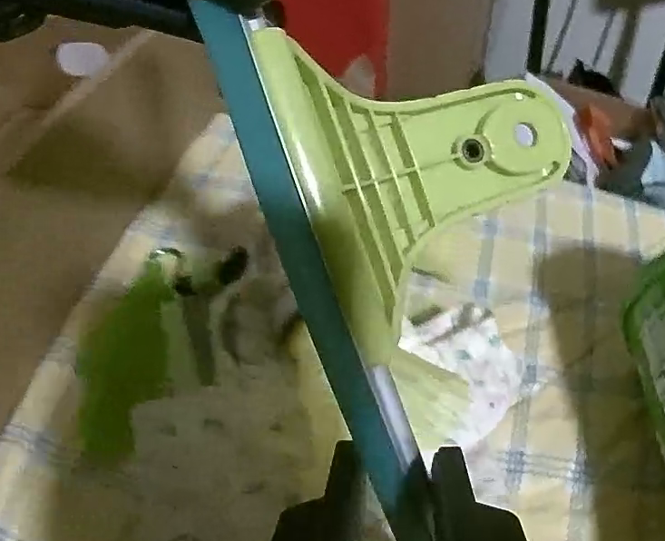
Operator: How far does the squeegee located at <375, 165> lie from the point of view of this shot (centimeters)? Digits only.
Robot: 11.1
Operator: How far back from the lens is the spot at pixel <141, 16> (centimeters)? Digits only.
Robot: 10.1
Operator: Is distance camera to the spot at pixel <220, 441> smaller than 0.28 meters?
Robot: Yes
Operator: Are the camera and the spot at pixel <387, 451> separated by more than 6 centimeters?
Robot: Yes
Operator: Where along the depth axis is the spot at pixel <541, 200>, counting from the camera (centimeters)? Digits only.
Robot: 31.7
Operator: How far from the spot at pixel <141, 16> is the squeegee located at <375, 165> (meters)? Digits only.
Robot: 0.058
